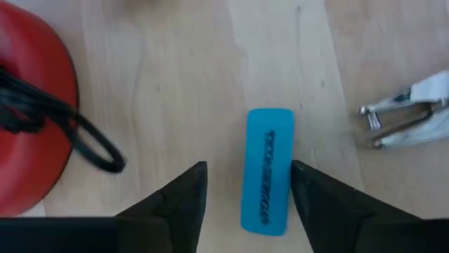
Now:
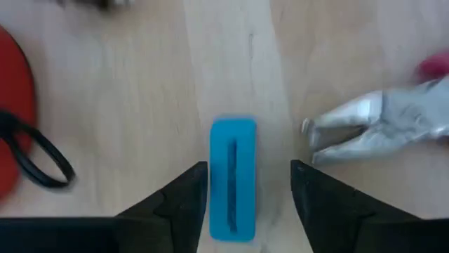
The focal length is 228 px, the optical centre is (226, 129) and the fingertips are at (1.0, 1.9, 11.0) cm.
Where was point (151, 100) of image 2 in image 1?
[193, 86]
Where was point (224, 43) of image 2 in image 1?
[269, 22]
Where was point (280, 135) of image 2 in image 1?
[333, 119]
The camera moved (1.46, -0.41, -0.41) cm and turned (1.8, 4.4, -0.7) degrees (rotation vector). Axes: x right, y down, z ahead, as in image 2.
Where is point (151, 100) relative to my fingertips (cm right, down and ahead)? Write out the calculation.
Same point in image 1: (193, 86)
Lens distortion: small
Without the rotation = (193, 86) rotated by (-1.8, -4.4, 0.7) degrees = (176, 92)
Parallax in x = 176 - 151 = 25 px
Pixels from centre = 176 - 226 = -50 px
Depth = (focal length × move right - pixels from centre × move ahead) / parallax = (228 × 1.46 - (-50) × (-0.41)) / 25 = (332.88 - 20.5) / 25 = 312.38 / 25 = 12.5 cm
Right of the camera = (x - centre x) × depth / focal length = (151 - 226) × 12.5 / 228 = -4.1 cm
Down from the camera = (y - centre y) × depth / focal length = (100 - 129) × 12.5 / 228 = -1.6 cm
Offset = (right, down, depth) - fingertips = (-4.1, -1.6, 12.5) - (1.0, 1.9, 11.0) = (-5.1, -3.5, 1.5) cm
Between the fingers? no
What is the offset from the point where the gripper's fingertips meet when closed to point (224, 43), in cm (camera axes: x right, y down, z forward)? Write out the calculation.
Same point in image 1: (269, 22)
Lens distortion: small
Without the rotation = (269, 22) rotated by (-1.8, -4.4, 0.7) degrees = (252, 32)
Parallax in x = 252 - 224 = 28 px
Pixels from centre = 252 - 226 = 26 px
Depth = (focal length × move right - pixels from centre × move ahead) / parallax = (228 × 1.46 - 26 × (-0.41)) / 28 = (332.88 - (-10.66)) / 28 = 343.54 / 28 = 12.3 cm
Right of the camera = (x - centre x) × depth / focal length = (224 - 226) × 12.3 / 228 = -0.1 cm
Down from the camera = (y - centre y) × depth / focal length = (43 - 129) × 12.3 / 228 = -4.6 cm
Offset = (right, down, depth) - fingertips = (-0.1, -4.6, 12.3) - (1.0, 1.9, 11.0) = (-1.1, -6.5, 1.3) cm
Between the fingers? no
